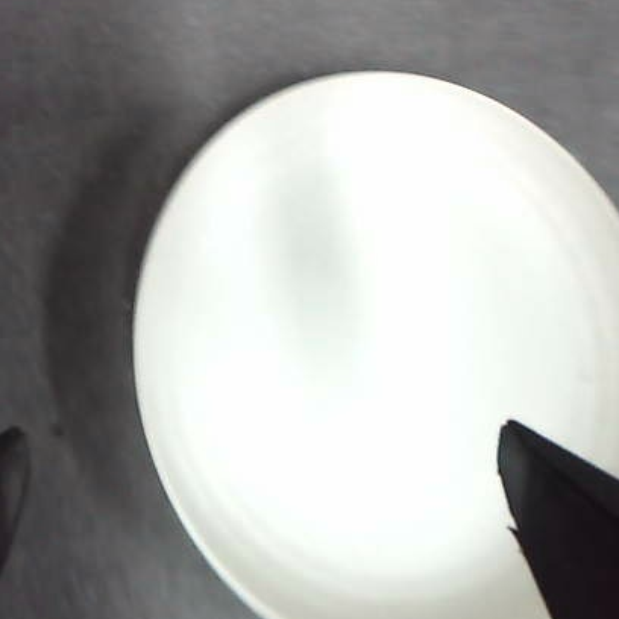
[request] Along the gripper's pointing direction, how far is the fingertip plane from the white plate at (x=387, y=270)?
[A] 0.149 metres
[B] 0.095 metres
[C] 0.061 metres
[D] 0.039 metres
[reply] [A] 0.149 metres
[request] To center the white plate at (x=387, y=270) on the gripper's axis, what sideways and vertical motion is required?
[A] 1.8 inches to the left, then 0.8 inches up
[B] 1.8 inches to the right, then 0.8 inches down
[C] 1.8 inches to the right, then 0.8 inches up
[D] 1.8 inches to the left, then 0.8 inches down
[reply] [B] 1.8 inches to the right, then 0.8 inches down
